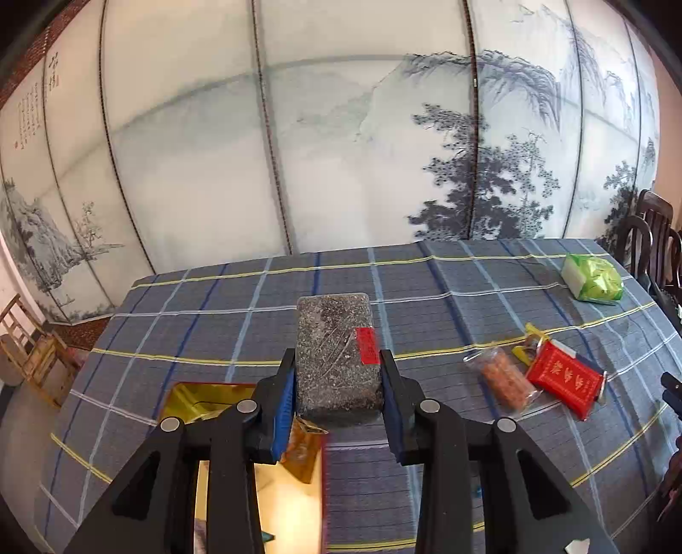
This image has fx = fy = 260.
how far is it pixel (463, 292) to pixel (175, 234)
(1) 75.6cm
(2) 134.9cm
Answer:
(1) 75.6cm
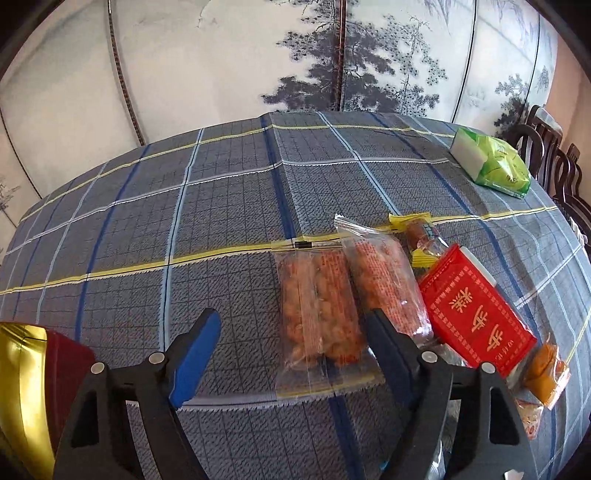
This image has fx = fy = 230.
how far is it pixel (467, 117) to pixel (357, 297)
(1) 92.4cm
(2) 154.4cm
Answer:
(1) 92.4cm
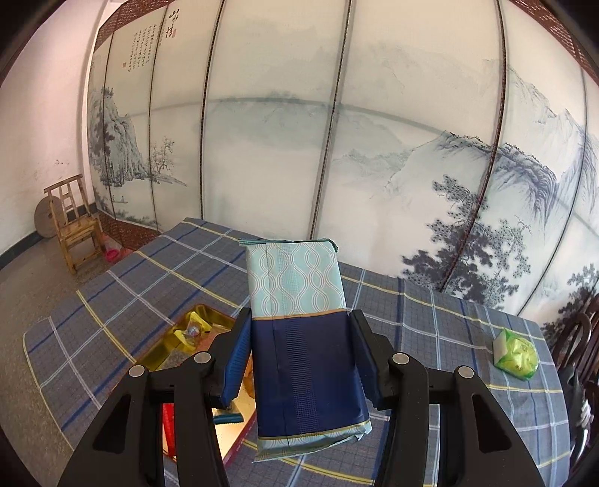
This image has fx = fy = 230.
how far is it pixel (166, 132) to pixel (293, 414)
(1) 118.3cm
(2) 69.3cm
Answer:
(1) 118.3cm
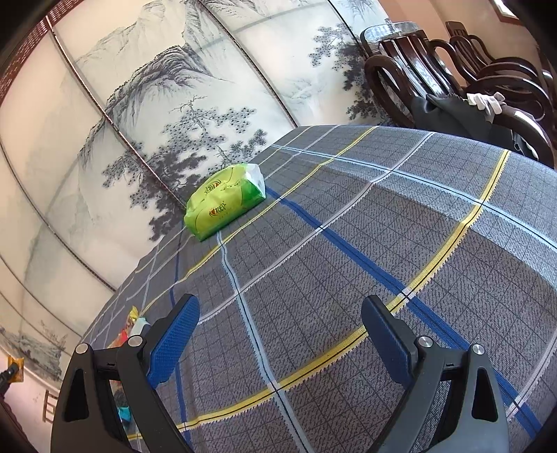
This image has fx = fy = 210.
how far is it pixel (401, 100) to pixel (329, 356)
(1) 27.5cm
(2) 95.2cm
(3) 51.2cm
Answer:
(2) 95.2cm
